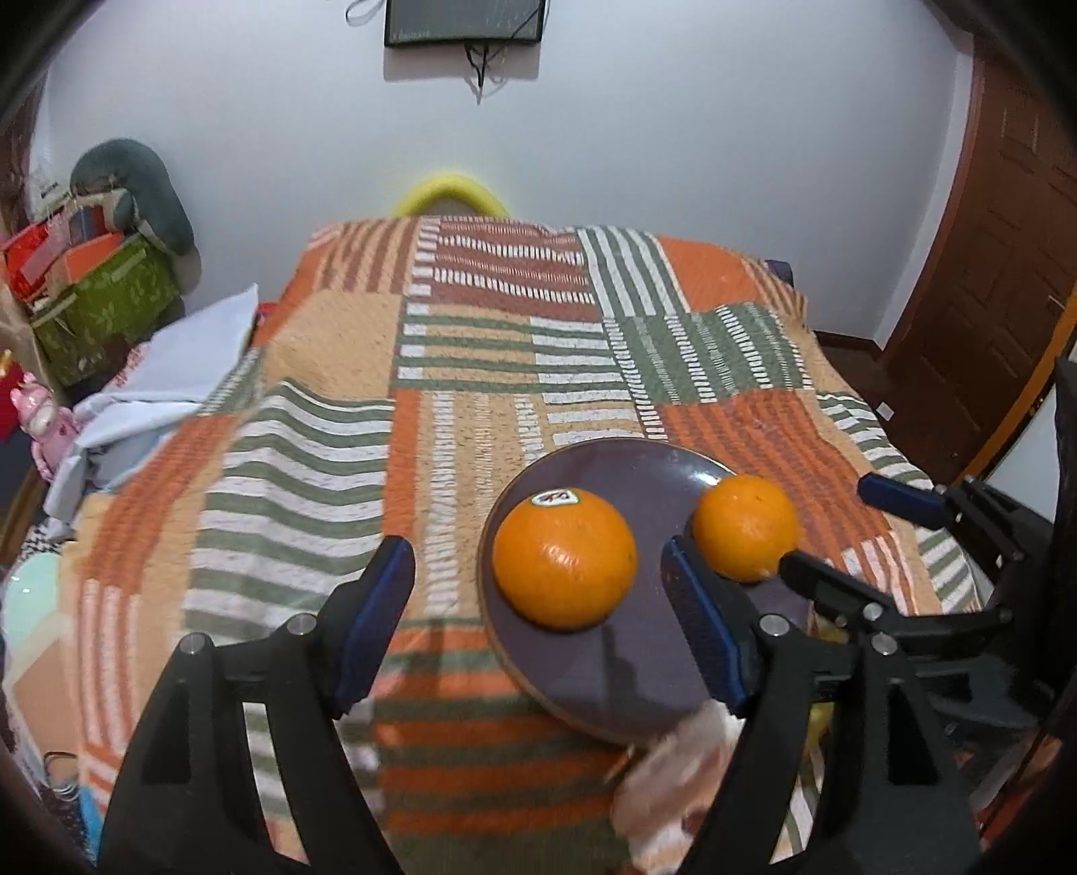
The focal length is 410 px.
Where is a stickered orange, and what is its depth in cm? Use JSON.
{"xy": [564, 558], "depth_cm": 16.7}
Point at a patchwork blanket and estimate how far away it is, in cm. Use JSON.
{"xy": [472, 350], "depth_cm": 34.9}
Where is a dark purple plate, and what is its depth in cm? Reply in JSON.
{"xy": [606, 668], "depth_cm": 17.6}
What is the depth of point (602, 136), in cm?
94.5
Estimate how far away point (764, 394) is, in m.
0.351
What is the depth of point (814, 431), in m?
0.332
